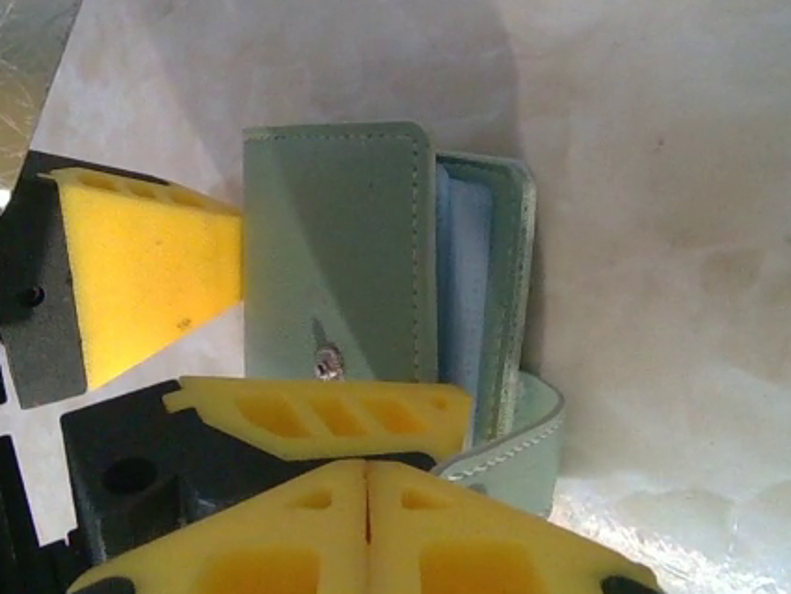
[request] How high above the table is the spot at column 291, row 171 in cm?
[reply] Its height is 2.0 centimetres.
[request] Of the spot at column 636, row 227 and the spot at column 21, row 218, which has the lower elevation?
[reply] It's the spot at column 636, row 227.
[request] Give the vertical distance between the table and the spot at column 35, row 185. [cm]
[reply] It's 6.6 centimetres up.
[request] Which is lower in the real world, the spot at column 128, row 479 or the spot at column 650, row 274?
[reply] It's the spot at column 650, row 274.
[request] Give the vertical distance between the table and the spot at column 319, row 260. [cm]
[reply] It's 2.0 centimetres up.
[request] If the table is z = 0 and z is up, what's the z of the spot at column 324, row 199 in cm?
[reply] Its height is 2.0 centimetres.
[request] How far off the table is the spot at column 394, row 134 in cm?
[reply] It's 1.9 centimetres up.
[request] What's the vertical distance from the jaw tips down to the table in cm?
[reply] I'd estimate 5.9 centimetres.
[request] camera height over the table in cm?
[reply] It's 11.9 centimetres up.
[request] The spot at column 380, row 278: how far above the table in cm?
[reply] It's 1.9 centimetres up.
